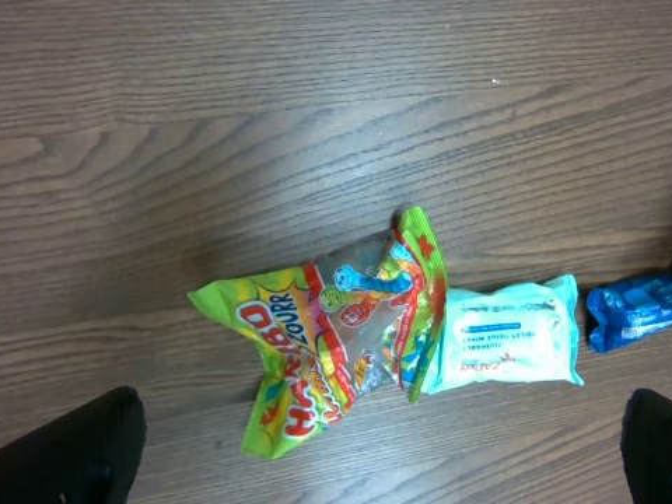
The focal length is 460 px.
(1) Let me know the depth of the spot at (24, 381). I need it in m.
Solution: The depth is 0.323 m.
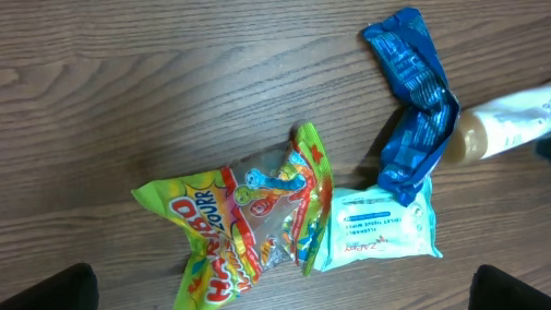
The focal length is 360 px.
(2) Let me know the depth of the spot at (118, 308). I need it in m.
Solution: The depth is 0.326 m.
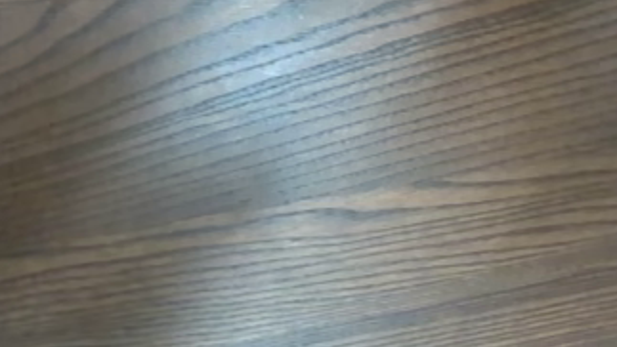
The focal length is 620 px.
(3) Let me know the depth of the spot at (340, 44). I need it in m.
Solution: The depth is 0.334 m.
